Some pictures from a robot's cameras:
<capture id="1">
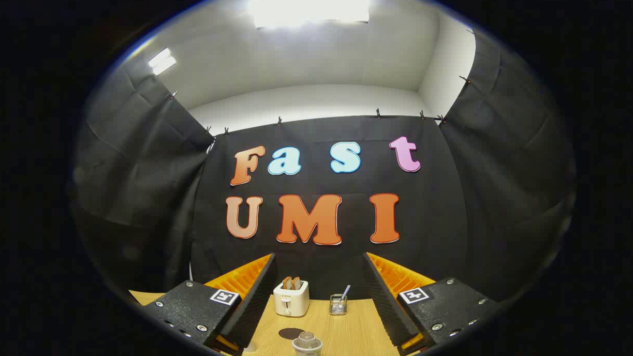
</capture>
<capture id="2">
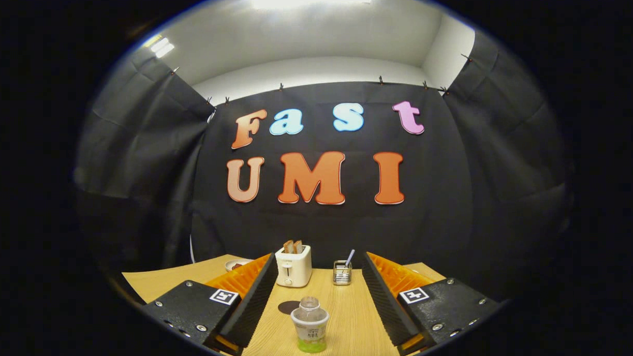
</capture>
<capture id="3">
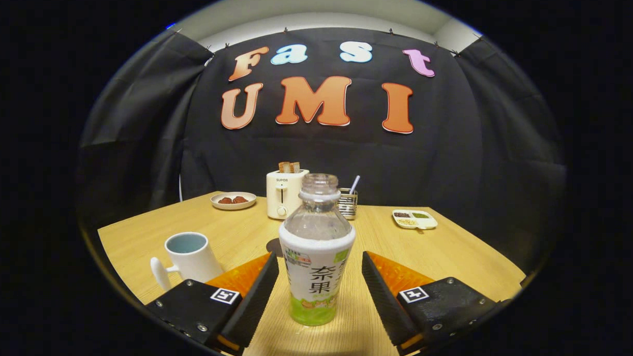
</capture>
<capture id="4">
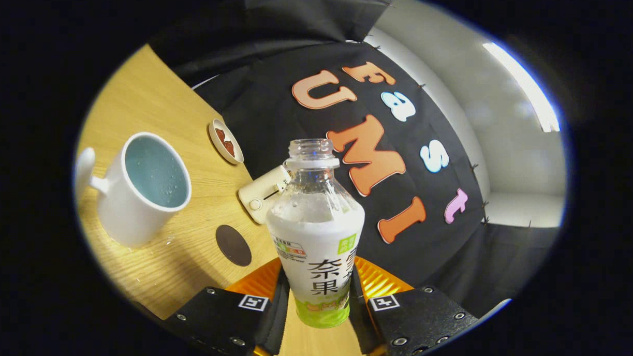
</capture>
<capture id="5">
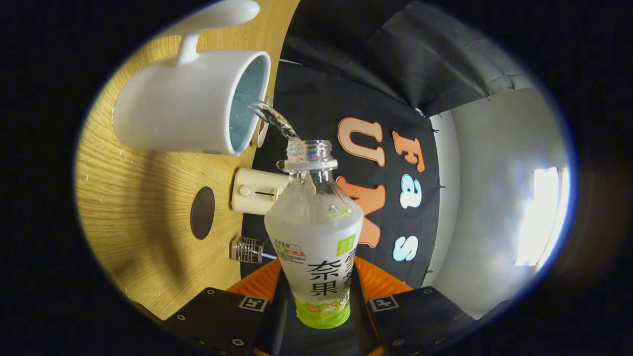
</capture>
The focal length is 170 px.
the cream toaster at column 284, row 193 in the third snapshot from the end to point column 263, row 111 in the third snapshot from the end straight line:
53.6 cm.
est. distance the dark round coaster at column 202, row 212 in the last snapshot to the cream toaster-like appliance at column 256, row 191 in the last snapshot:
17.2 cm.
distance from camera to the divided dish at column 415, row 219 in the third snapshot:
46.2 cm.
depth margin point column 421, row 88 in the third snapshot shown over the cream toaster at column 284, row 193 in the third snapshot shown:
15.5 cm.
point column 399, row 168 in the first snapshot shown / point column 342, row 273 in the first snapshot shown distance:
71.1 cm.
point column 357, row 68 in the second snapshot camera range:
145.1 cm.
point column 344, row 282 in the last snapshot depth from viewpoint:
9.4 cm.
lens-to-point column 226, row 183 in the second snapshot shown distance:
96.1 cm.
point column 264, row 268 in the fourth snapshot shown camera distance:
10.7 cm.
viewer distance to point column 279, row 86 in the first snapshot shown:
212.2 cm.
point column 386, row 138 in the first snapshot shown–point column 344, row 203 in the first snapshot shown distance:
58.1 cm.
